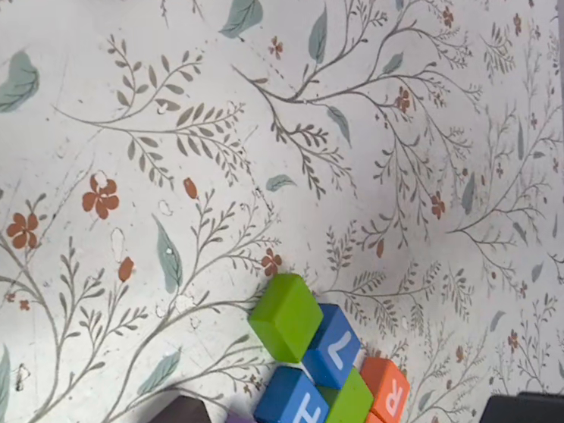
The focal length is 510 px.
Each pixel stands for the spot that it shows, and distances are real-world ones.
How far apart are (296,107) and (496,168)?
0.257 m

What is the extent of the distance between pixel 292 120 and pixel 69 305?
16.3cm

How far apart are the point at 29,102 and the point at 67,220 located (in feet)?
0.140

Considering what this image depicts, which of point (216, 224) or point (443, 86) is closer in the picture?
point (216, 224)

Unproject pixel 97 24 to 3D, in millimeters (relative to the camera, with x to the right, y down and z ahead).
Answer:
(-75, -71, 204)

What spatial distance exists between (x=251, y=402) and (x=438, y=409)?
0.200 metres

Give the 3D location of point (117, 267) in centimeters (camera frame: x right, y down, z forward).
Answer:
(-6.7, 2.1, 19.9)

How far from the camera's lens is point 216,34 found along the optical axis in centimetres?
25.7

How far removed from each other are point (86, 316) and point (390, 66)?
26.9cm

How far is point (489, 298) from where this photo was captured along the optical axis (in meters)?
0.475

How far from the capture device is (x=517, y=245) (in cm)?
52.1

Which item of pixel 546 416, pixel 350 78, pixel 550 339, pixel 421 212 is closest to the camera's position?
pixel 546 416

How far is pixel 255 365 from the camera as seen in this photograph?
0.843ft

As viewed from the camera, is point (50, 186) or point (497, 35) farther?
point (497, 35)

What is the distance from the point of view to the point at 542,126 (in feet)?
1.894

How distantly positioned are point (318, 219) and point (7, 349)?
0.627 feet

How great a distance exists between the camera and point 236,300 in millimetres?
251

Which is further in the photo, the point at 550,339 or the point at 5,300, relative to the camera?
the point at 550,339

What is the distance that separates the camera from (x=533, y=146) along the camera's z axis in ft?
1.835

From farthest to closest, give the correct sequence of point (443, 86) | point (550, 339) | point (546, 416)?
point (550, 339) → point (443, 86) → point (546, 416)

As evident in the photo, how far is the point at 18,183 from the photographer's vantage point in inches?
6.67

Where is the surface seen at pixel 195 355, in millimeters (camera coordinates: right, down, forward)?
(-39, 62, 227)

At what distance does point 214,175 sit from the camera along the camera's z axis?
0.812 ft
